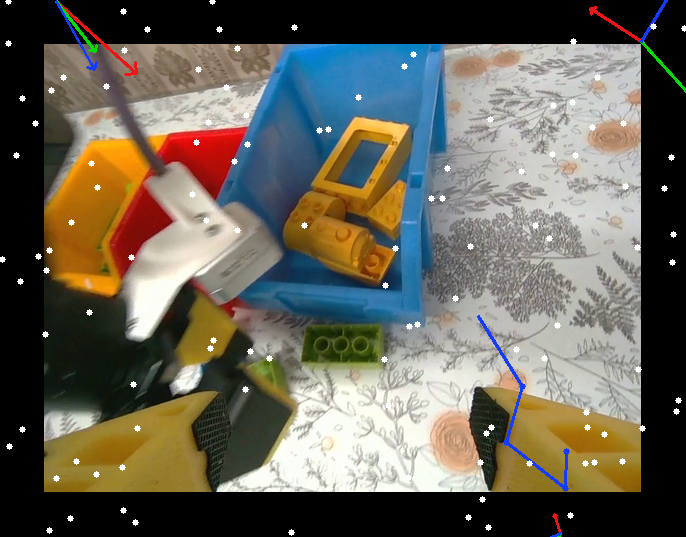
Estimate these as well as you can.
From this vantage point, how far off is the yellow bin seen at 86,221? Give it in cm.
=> around 41.8 centimetres
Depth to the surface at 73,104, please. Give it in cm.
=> around 67.9 centimetres
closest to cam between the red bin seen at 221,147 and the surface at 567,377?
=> the surface at 567,377
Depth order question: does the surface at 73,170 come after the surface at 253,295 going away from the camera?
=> yes
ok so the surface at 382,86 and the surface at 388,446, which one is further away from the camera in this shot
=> the surface at 382,86
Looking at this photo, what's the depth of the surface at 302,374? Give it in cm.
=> around 30.7 centimetres
